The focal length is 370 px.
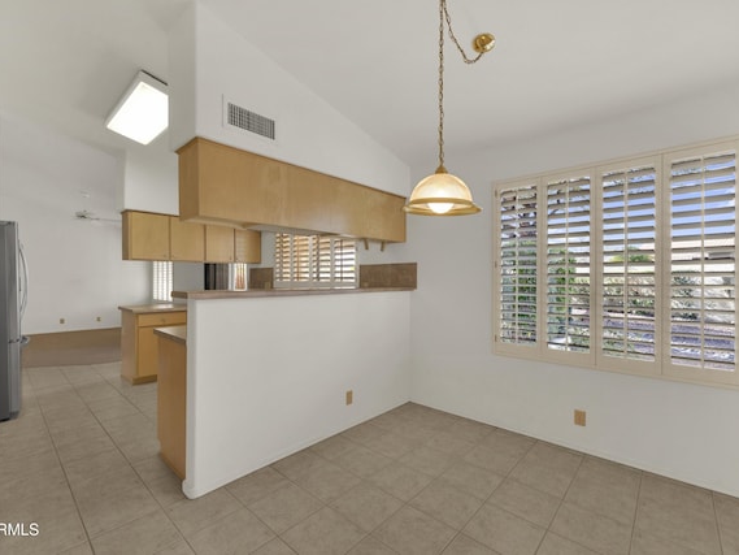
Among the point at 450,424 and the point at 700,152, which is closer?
the point at 700,152

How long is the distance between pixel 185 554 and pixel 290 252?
3.48 m

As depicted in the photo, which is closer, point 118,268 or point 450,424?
point 450,424

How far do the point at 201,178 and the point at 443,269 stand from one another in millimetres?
2276

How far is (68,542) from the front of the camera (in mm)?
1834

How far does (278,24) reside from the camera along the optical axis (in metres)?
2.30

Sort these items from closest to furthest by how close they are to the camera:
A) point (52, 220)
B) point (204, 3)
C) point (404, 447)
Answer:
point (204, 3), point (404, 447), point (52, 220)

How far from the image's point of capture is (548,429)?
3037mm

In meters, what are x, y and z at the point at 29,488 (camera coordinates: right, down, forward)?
(-2.14, 1.32, 2.30)

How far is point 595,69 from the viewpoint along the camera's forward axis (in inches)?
90.4

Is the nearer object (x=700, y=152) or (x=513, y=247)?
(x=700, y=152)

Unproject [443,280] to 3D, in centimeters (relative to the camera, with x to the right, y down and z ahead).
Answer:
(71, 2, 363)

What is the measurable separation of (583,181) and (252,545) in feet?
10.4

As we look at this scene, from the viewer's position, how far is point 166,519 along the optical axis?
6.65 ft

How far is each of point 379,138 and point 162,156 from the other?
2892mm

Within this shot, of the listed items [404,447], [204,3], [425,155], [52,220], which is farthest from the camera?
[52,220]

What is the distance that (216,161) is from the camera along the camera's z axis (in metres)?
2.32

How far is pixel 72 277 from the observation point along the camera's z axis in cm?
795

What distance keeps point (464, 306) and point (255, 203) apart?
6.75ft

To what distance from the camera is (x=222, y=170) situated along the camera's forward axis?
2351 mm

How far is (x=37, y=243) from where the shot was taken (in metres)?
7.51

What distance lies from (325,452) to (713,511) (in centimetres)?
240

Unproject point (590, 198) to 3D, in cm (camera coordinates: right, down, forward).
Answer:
(163, -59, 279)
